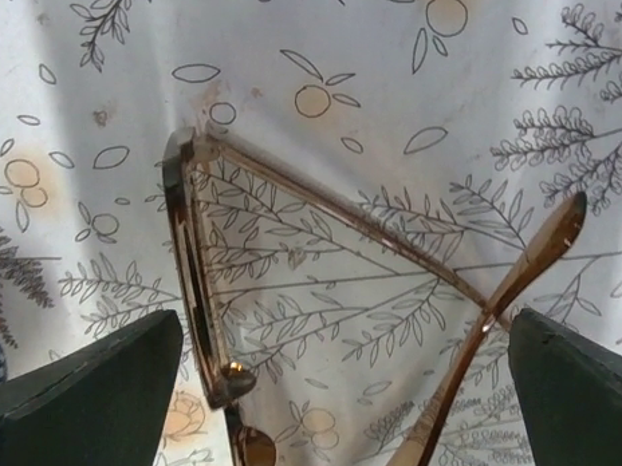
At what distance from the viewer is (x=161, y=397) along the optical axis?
0.138 m

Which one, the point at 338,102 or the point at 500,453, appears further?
the point at 500,453

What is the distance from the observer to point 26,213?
0.159 meters

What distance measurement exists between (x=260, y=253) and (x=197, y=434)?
0.067 m

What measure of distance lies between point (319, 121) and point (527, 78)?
2.01 inches

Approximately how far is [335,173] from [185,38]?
0.158 feet

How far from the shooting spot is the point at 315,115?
0.471 feet

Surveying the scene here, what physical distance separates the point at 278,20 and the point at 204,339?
8.3 cm

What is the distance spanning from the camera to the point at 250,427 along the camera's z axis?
0.178 metres

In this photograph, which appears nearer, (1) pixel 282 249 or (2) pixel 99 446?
(2) pixel 99 446

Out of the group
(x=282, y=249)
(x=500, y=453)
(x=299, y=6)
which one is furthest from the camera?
(x=500, y=453)

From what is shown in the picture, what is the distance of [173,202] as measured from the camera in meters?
0.142

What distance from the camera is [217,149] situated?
0.488 ft

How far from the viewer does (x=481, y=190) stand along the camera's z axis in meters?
0.147

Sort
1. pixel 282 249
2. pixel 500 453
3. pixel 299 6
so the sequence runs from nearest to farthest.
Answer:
pixel 299 6
pixel 282 249
pixel 500 453

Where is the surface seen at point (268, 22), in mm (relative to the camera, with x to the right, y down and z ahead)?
(-10, -49, 136)

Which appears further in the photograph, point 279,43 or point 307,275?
point 307,275

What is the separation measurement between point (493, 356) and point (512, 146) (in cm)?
6.2

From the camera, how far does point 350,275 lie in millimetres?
159

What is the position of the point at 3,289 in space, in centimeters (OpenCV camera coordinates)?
(-8.7, 1.6, 16.8)

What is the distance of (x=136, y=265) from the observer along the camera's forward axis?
0.533 feet

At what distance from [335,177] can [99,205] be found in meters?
0.063

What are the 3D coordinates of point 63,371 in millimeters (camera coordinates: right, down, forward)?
(-43, 24, 102)
